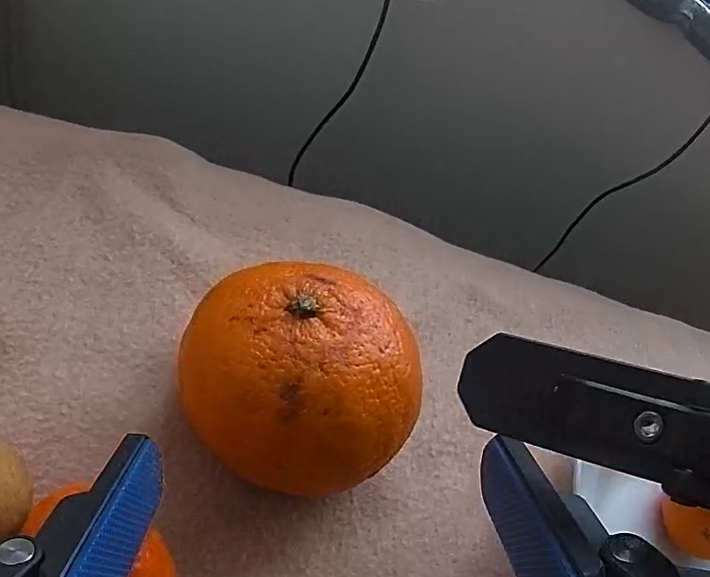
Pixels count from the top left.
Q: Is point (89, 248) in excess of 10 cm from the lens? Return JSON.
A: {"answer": true}
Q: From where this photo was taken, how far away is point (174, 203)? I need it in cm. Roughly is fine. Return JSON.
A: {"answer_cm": 21}
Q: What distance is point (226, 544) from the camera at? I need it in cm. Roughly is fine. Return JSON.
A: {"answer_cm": 14}
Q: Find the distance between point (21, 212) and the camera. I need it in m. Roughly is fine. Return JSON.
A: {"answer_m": 0.18}
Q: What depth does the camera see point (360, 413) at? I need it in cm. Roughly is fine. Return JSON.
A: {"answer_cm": 14}
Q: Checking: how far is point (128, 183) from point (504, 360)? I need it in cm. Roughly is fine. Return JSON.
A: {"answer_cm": 17}
